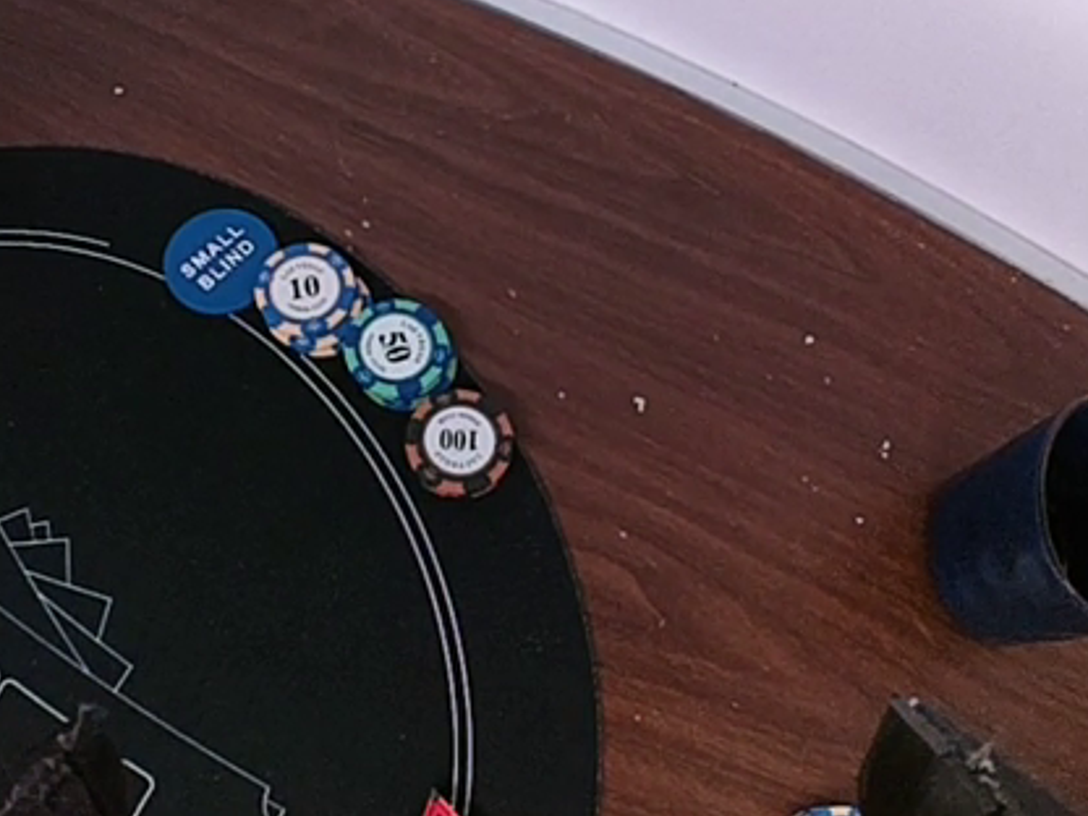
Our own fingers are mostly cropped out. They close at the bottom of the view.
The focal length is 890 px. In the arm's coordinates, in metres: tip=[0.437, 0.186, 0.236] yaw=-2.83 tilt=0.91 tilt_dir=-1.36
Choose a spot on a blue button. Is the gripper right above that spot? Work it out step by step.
Blue button: at (221, 249)
Spot straight below the gripper: (435, 752)
Offset right in the image ~ -0.091 m
Offset up in the image ~ 0.194 m
Image right, in the arm's axes = (cos(yaw), sin(yaw)) = (cos(-2.83), sin(-2.83)) = (-0.952, -0.307)
Image up, in the arm's axes = (-sin(yaw), cos(yaw)) = (0.307, -0.952)
Move = offset right * image right + offset up * image up = -0.091 * (-0.952, -0.307) + 0.194 * (0.307, -0.952) = (0.146, -0.157) m
New position = tip + move = (0.437, 0.186) + (0.146, -0.157) = (0.583, 0.029) m
Length of the move = sqrt(0.146**2 + (-0.157)**2) = 0.214 m
Lined up (within 0.02 m)? 0.214 >= 0.02, so no
